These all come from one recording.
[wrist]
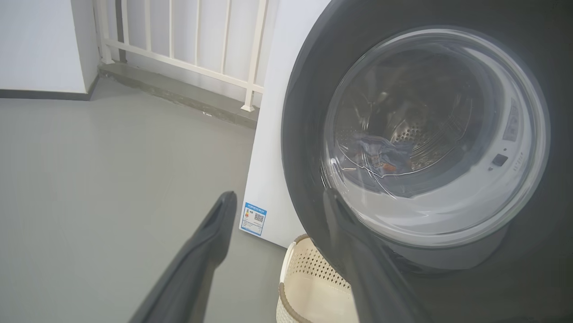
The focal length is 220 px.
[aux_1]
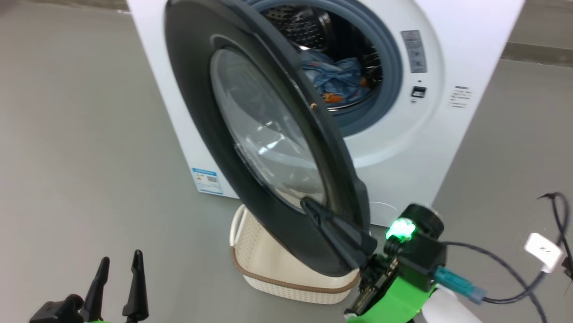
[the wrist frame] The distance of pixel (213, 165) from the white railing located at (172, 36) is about 31.8 inches.
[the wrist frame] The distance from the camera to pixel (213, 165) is 36.9 inches.
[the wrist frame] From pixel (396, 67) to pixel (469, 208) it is 12.7 inches.
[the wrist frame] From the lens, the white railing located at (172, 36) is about 46.4 inches away.
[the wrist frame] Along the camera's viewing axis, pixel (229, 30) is 43.3 inches out.
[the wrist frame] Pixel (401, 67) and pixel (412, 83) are 1.5 inches apart.
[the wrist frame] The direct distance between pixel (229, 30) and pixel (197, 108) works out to 19.3 inches.
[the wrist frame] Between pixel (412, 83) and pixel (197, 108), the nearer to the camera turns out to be pixel (412, 83).
